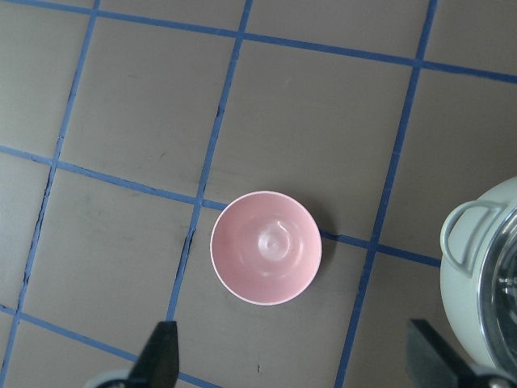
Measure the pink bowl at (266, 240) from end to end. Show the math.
Physical size ≈ 13.5 cm
Endpoints: (265, 191), (265, 304)
Size in the image = 304 - 191 = 113 px
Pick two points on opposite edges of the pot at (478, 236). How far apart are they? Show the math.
Physical size ≈ 16.2 cm
Endpoints: (478, 199), (478, 363)
Size in the image = 363 - 199 = 164 px
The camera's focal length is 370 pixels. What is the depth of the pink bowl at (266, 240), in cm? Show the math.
Distance = focal length * physical size / size in the image = 370 * 13.5 / 113 = 44.2 cm
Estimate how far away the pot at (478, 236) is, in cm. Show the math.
Distance = focal length * physical size / size in the image = 370 * 16.2 / 164 = 36.5 cm
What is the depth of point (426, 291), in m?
0.456
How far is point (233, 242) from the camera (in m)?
0.488
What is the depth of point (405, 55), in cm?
47.6
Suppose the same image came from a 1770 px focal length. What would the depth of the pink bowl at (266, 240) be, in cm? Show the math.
Distance = focal length * physical size / size in the image = 1770 * 13.5 / 113 = 211.5 cm
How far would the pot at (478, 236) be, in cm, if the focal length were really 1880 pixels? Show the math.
Distance = focal length * physical size / size in the image = 1880 * 16.2 / 164 = 185.7 cm
